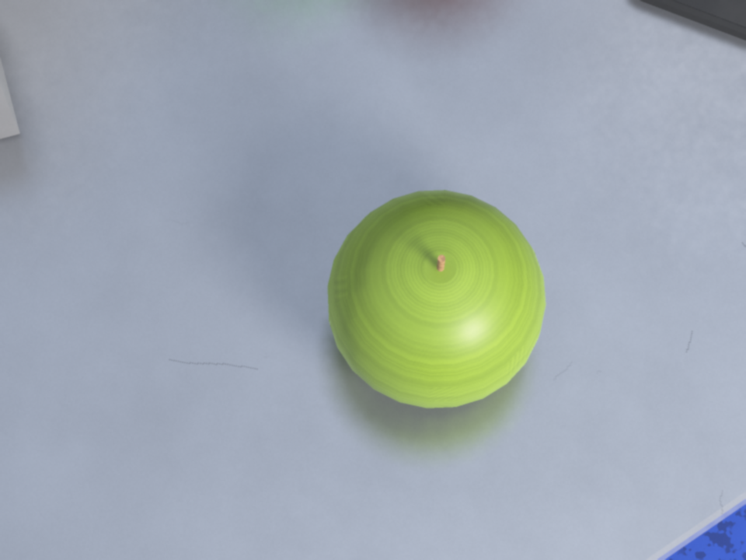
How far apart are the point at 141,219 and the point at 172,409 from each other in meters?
0.07

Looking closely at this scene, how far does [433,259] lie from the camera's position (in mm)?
692

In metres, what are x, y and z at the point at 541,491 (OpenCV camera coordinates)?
(0.061, 0.076, 0.740)

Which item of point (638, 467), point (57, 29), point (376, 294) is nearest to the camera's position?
point (376, 294)

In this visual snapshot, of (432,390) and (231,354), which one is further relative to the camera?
(231,354)

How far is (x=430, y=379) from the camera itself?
698mm

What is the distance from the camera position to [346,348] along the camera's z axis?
71.2 centimetres

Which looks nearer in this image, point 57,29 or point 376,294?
point 376,294

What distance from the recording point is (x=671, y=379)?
2.473ft

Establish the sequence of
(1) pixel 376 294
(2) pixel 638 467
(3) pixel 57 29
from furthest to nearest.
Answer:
(3) pixel 57 29
(2) pixel 638 467
(1) pixel 376 294

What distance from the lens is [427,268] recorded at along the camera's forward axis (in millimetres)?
691

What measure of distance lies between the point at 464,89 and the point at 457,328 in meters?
0.13

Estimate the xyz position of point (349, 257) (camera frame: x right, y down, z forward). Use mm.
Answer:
(-8, -8, 707)

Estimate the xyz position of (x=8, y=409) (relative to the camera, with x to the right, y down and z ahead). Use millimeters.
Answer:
(-133, 47, 747)

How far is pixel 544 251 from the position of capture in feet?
2.52

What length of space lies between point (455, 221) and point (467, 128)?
92 millimetres

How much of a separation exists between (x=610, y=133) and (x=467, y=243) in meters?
0.12

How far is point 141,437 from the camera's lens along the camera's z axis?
0.74 metres

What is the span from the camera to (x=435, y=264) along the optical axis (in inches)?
27.23

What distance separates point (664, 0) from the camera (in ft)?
2.60

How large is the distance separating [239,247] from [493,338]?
0.397 ft

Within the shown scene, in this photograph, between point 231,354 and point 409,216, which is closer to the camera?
point 409,216

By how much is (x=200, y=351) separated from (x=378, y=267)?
9.3 cm
